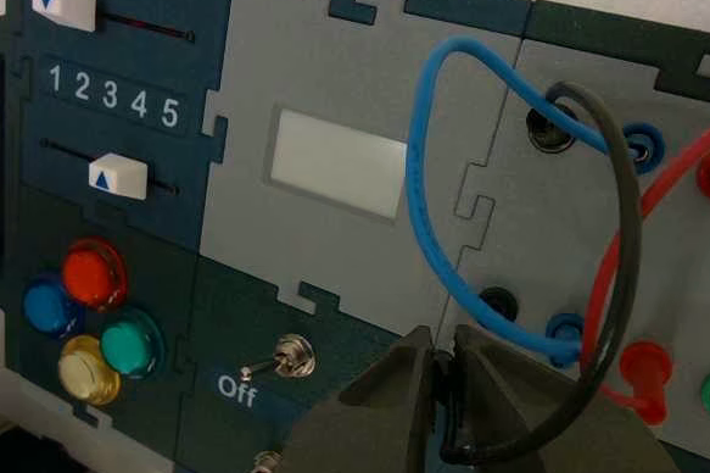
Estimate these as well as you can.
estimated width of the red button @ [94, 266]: 2.7 cm.
